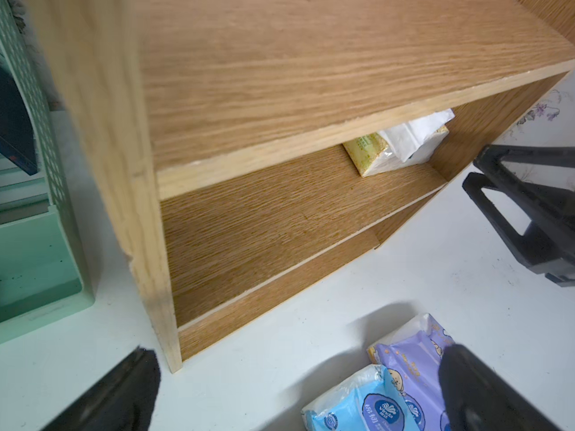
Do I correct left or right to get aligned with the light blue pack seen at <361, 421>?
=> right
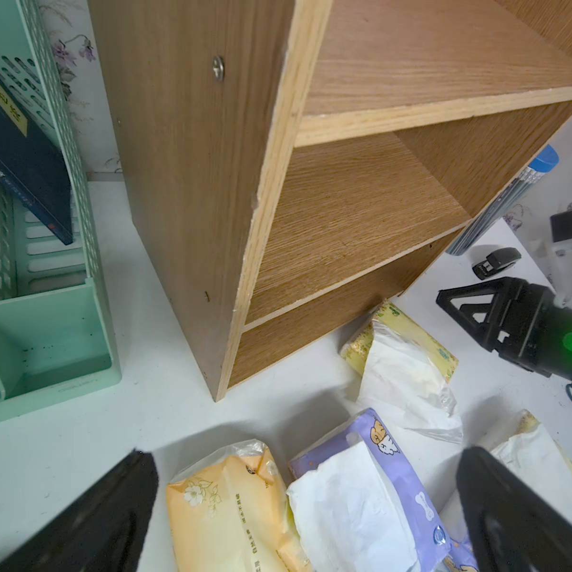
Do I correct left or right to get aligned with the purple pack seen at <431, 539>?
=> right
